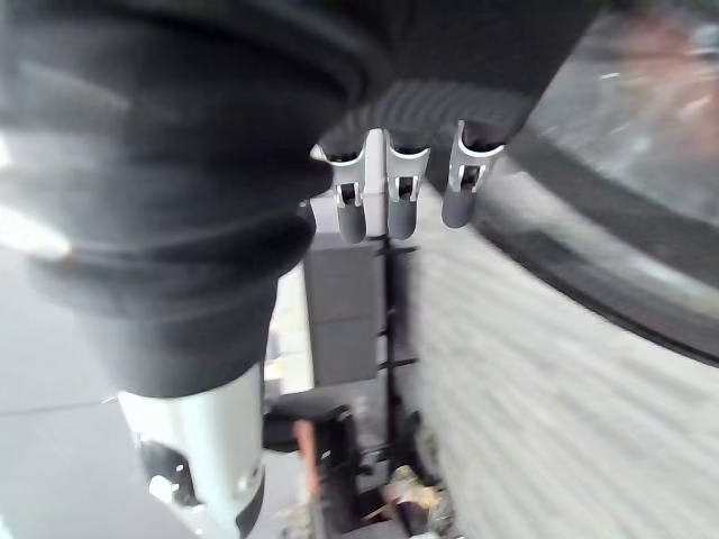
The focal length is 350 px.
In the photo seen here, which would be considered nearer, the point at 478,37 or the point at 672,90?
the point at 478,37

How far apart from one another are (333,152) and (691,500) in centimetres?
94.4

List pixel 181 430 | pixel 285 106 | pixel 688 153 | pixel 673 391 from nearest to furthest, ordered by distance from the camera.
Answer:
pixel 285 106, pixel 181 430, pixel 688 153, pixel 673 391

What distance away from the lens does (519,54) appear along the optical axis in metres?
0.069

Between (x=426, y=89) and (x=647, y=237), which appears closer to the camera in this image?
(x=426, y=89)

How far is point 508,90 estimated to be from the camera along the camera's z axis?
7.6cm

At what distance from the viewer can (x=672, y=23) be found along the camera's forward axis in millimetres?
180

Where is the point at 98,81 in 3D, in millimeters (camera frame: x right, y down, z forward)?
(-31, -26, 44)

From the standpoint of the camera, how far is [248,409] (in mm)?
90

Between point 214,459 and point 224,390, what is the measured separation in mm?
22

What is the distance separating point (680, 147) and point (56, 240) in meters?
0.276

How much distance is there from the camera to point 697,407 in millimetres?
617

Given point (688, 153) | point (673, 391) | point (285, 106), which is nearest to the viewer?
point (285, 106)

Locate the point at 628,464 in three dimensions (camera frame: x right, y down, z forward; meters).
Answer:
(0.619, 0.385, 0.765)

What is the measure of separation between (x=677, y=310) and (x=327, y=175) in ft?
0.814

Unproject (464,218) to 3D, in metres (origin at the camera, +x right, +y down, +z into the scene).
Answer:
(0.061, -0.034, 0.178)

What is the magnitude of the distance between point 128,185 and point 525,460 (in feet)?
4.153

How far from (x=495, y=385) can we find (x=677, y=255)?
1.015 meters

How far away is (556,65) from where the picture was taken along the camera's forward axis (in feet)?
0.240

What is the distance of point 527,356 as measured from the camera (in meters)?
0.986

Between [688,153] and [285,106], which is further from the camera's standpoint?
[688,153]

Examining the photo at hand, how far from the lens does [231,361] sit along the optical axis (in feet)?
0.257

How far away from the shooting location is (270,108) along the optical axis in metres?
0.053
